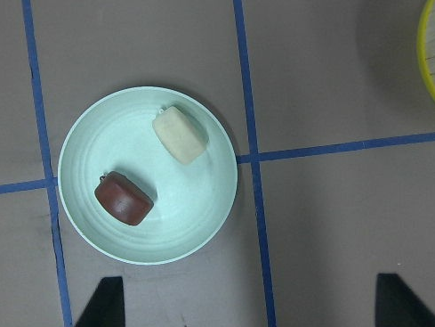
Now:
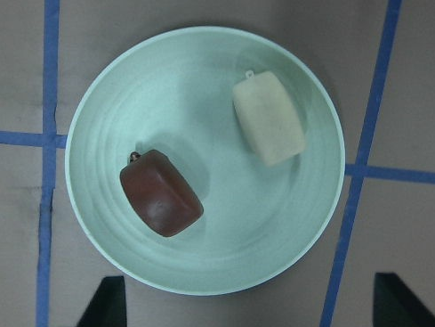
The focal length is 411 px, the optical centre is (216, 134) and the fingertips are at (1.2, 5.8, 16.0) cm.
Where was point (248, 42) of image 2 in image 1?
[155, 92]
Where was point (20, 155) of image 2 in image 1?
[34, 196]
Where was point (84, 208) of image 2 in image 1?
[78, 221]
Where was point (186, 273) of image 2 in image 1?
[155, 251]
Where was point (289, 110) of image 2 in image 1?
[187, 126]
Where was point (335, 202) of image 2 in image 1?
[236, 181]
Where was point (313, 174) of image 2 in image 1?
[221, 165]
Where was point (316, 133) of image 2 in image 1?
[214, 138]
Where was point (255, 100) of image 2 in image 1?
[166, 125]
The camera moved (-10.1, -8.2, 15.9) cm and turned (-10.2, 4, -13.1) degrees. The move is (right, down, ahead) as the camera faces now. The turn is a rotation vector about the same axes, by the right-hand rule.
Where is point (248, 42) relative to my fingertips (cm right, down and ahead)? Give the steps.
In image 1: (155, 92)
Lens distortion: small
Without the rotation = (155, 92) rotated by (10.2, -4, 13.1) degrees = (143, -2)
Parallax in x = 143 − 248 = -105 px
Pixels from centre = 143 − 216 = -73 px
Depth = (focal length × move right − pixels from centre × move ahead) / parallax = (411 × (-10.1) − (-73) × 15.9) / (-105) = (-4151.1 − (-1160.7)) / (-105) = -2990.4 / (-105) = 28.5 cm
Right of the camera = (x − centre x) × depth / focal length = (248 − 216) × 28.5 / 411 = 2.2 cm
Down from the camera = (y − centre y) × depth / focal length = (42 − 134) × 28.5 / 411 = -6.4 cm
Offset = (right, down, depth) − fingertips = (2.2, -6.4, 28.5) − (1.2, 5.8, 16.0) = (1.0, -12.2, 12.5) cm
Between the fingers? no
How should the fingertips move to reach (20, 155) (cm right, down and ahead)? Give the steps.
In image 1: (34, 196)
Lens distortion: small
Without the rotation = (34, 196) rotated by (10.2, -4, 13.1) degrees = (-2, 76)
Parallax in y = 76 − 155 = -79 px
Pixels from centre = 76 − 134 = -58 px
Depth = (focal length × move down − pixels from centre × move ahead) / parallax = (411 × (-8.2) − (-58) × 15.9) / (-79) = (-3370.2 − (-922.2)) / (-79) = -2448 / (-79) = 31.0 cm
Right of the camera = (x − centre x) × depth / focal length = (20 − 216) × 31.0 / 411 = -14.8 cm
Down from the camera = (y − centre y) × depth / focal length = (155 − 134) × 31.0 / 411 = 1.6 cm
Offset = (right, down, depth) − fingertips = (-14.8, 1.6, 31.0) − (1.2, 5.8, 16.0) = (-16.0, -4.2, 15.0) cm
Between the fingers? no
